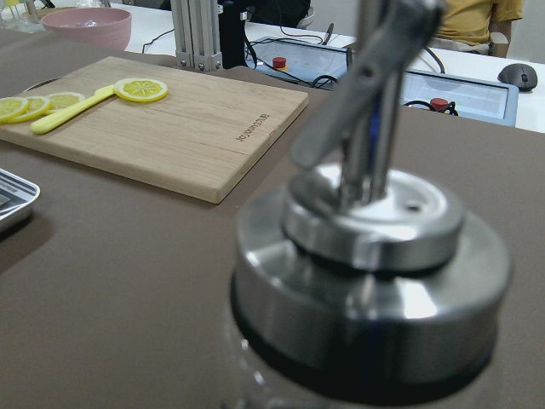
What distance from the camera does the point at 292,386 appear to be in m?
0.190

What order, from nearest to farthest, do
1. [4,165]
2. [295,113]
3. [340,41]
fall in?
[4,165], [295,113], [340,41]

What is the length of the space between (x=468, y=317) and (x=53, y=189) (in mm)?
350

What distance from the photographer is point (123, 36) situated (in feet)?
2.991

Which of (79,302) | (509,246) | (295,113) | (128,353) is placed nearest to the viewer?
(128,353)

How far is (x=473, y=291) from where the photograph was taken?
191mm

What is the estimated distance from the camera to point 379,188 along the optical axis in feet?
0.615

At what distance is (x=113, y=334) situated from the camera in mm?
244

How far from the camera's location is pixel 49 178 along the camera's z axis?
0.376 metres

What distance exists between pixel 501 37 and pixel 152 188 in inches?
72.37

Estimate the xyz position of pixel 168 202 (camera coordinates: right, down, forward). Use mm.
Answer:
(-94, -1, 350)

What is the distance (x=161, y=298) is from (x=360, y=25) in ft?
0.677

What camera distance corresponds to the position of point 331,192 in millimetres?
193

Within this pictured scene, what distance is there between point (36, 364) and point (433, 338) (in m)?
0.217

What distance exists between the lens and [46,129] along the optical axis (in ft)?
1.339

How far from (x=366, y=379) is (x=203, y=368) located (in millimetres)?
100

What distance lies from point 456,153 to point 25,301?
0.419 meters

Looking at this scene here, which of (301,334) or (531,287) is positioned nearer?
(301,334)

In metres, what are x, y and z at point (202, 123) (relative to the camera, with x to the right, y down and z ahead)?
(-0.079, -0.089, 0.437)

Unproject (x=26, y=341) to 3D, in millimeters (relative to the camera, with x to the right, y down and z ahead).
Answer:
(-150, 84, 238)

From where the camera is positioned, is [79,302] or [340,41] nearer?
[79,302]

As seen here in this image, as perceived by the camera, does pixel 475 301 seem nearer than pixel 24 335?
Yes

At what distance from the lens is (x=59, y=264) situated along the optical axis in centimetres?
28.9
